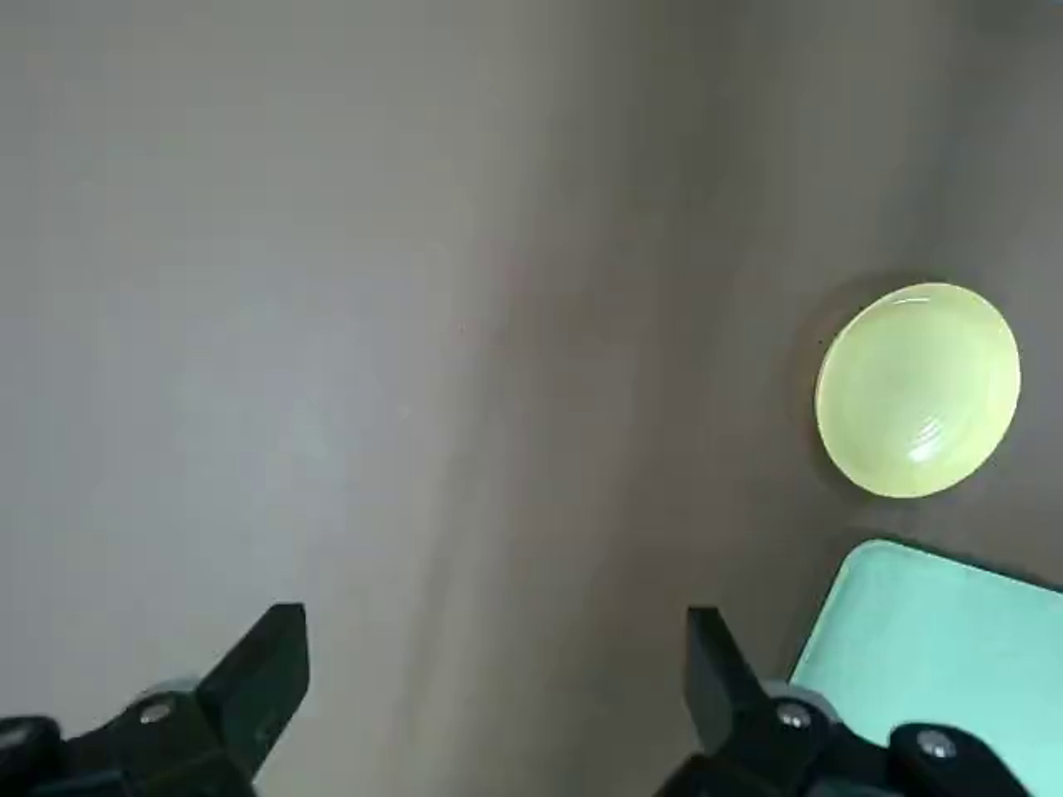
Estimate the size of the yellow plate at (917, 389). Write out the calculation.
Real size ≈ 18.6 cm
Edges: (839, 469), (998, 310)
Size in pixels = √((998 - 839)² + (469 - 310)²) = 225 px
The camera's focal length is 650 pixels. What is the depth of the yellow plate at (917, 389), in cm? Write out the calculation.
Depth = focal length × real size / size in pixels = 650 × 18.6 / 225 = 53.7 cm
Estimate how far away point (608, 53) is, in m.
0.481
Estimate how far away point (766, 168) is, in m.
0.511
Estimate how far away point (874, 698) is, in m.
0.618
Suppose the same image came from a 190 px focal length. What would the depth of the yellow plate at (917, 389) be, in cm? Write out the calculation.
Depth = focal length × real size / size in pixels = 190 × 18.6 / 225 = 15.7 cm
